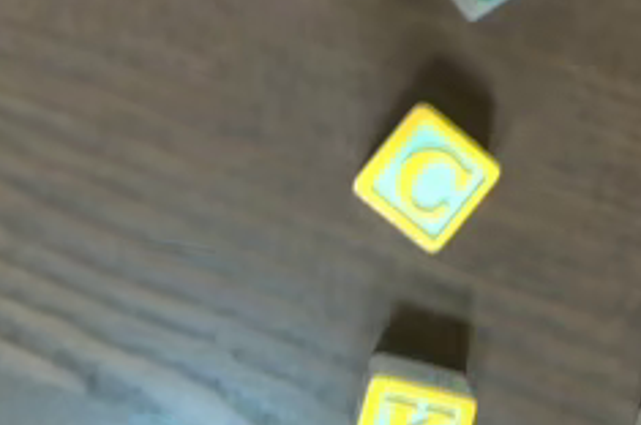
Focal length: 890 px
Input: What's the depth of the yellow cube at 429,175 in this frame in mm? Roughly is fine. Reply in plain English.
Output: Around 240 millimeters.
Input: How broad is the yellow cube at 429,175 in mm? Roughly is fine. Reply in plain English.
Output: Close to 30 millimeters.
